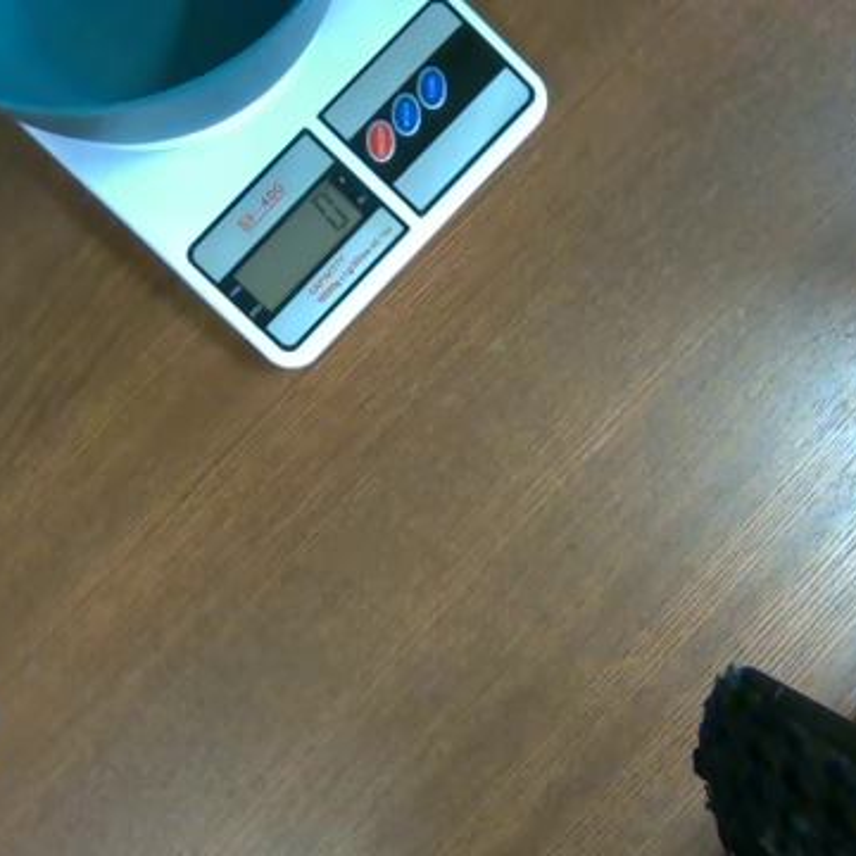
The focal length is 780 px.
on the wrist cam picture how far up or down is the white scale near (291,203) from where the fingers aim
Up: 2.0 centimetres.
How much more forward travel do the fingers need to be level with the white scale?
23.3 centimetres.
am i left of the white scale
No.
